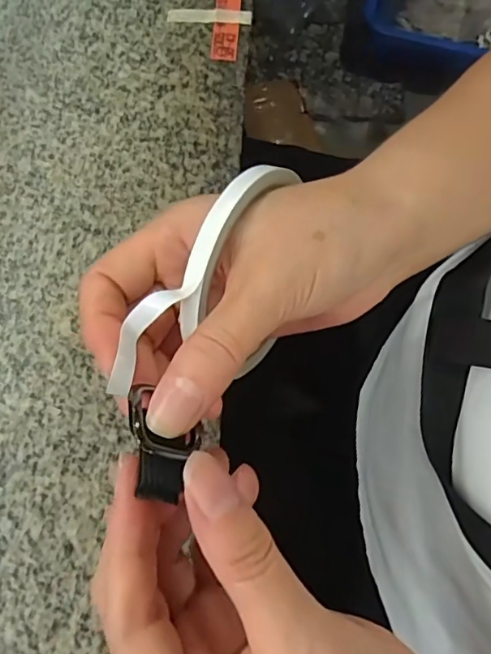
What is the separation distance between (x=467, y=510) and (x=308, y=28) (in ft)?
3.92

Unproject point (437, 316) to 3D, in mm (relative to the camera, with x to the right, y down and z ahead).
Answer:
(96, -6, 286)

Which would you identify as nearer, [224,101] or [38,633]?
[38,633]

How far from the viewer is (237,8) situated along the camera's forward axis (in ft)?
1.05

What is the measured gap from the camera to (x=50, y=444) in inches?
9.90

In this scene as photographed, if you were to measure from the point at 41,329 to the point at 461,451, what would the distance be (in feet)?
0.71

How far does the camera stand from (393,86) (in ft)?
3.92

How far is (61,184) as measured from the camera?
0.932 feet

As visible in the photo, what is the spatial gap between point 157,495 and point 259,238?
0.09 meters

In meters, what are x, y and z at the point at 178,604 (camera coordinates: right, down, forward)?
(-0.024, 0.097, 0.196)

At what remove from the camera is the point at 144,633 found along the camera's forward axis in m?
0.16

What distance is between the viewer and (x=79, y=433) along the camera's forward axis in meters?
0.25

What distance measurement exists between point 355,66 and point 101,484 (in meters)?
1.19

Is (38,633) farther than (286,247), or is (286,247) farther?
(38,633)

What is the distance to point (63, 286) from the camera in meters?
0.27

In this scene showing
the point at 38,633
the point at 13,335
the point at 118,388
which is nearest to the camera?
the point at 118,388

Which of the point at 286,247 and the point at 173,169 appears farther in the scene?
the point at 173,169

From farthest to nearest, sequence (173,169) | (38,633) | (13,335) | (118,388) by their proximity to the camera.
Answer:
(173,169) → (13,335) → (38,633) → (118,388)

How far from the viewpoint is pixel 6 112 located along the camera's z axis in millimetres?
291

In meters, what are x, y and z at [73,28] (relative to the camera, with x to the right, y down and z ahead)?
(-0.104, -0.180, 0.309)

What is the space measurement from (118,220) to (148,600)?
0.18 metres

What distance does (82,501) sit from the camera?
24.6cm

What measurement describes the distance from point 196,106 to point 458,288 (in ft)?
0.57
